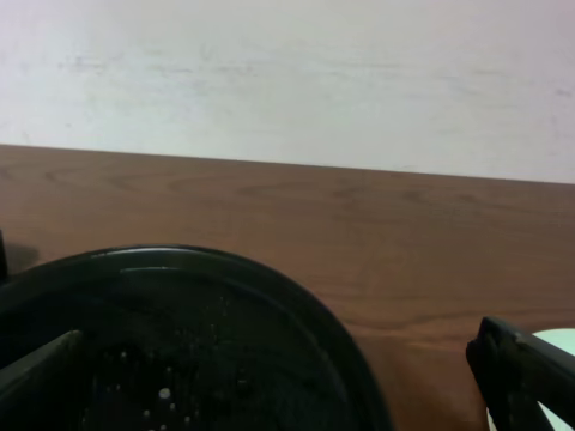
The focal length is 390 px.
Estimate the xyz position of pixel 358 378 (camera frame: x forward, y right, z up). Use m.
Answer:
(0.270, 0.049, -0.113)

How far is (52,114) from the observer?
62.6 cm

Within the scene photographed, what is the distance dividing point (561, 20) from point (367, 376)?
50.6cm

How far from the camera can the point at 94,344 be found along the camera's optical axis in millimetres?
298

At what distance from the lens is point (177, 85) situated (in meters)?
0.580

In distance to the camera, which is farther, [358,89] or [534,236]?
[358,89]

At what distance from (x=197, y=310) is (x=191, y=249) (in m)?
0.070

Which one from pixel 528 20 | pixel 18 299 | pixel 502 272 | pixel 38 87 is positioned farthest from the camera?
pixel 38 87

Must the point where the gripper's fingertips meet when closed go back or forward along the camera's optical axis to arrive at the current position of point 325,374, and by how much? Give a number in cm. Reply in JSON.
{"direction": "forward", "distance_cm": 18.7}

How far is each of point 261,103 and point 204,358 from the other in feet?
1.315

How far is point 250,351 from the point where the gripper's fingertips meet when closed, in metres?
0.216

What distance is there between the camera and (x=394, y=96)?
22.01 inches

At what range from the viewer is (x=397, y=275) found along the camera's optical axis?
39.0cm

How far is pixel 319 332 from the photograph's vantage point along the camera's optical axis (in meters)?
0.308

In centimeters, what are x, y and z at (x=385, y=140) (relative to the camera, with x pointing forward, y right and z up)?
(59.2, 14.7, 11.3)

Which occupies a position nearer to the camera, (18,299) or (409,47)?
(18,299)

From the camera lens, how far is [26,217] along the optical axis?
46.1 centimetres

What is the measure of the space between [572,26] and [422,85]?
18.3cm

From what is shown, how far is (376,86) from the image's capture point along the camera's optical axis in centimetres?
55.5

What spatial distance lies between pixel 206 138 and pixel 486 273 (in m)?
0.436

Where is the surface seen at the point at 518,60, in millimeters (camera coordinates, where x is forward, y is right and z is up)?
(519, 304, 205)

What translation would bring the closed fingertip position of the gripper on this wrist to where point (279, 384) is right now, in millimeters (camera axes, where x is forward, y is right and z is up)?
(180, -2, -85)

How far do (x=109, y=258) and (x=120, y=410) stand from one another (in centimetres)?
15.6

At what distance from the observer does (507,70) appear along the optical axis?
20.72 inches

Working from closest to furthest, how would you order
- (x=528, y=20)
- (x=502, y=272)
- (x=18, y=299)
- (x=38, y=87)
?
(x=18, y=299), (x=502, y=272), (x=528, y=20), (x=38, y=87)

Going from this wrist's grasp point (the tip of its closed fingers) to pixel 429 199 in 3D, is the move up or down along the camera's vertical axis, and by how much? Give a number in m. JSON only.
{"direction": "up", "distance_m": 0.056}

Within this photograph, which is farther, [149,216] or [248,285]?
[149,216]
